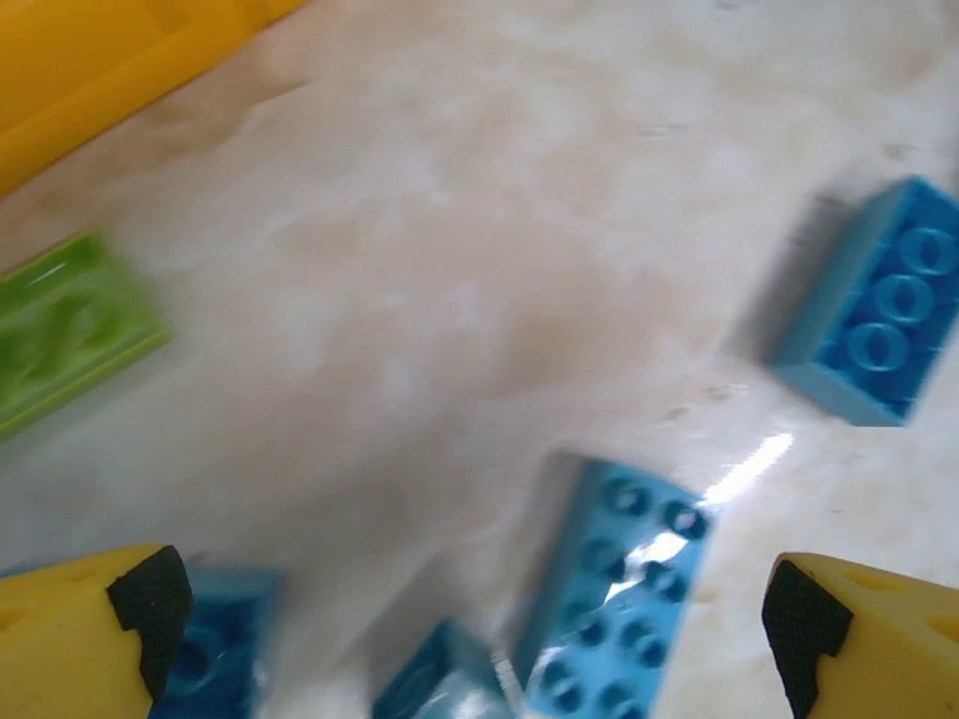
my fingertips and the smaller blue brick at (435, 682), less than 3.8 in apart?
Yep.

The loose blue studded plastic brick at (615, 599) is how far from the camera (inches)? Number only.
5.7

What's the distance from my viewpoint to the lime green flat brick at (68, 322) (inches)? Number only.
5.6

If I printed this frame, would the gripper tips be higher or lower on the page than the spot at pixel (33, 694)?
Higher.

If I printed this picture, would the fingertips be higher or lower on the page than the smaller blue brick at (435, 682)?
Higher.

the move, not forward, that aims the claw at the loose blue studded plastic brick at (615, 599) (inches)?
right by 1.4, then down by 1.7

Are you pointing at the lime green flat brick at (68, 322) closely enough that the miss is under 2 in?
Nope.

